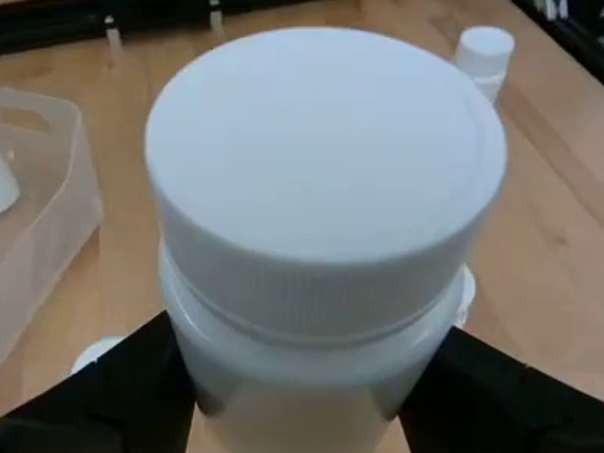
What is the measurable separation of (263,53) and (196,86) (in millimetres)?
10

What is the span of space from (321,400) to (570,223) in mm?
343

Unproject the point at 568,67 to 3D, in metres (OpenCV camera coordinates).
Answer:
(0.228, -0.137, 0.473)

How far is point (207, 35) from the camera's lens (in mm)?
509

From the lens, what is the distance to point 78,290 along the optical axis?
31.2cm

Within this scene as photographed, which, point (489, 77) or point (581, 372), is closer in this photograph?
point (581, 372)

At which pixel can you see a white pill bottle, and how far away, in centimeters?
(327,246), 4.7 centimeters

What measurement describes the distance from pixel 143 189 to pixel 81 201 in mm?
63

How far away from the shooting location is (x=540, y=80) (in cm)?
46.1

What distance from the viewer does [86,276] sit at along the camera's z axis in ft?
1.049

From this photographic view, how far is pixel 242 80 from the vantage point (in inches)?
2.38

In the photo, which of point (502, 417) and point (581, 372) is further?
point (581, 372)

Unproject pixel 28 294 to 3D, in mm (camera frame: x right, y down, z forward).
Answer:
(-166, 42, 284)

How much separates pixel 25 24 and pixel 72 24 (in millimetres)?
53

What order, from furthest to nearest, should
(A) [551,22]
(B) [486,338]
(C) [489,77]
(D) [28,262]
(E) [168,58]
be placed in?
1. (A) [551,22]
2. (E) [168,58]
3. (C) [489,77]
4. (B) [486,338]
5. (D) [28,262]

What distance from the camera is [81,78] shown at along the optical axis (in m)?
0.462

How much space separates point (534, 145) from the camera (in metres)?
0.409

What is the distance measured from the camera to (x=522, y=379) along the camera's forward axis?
7.3 cm
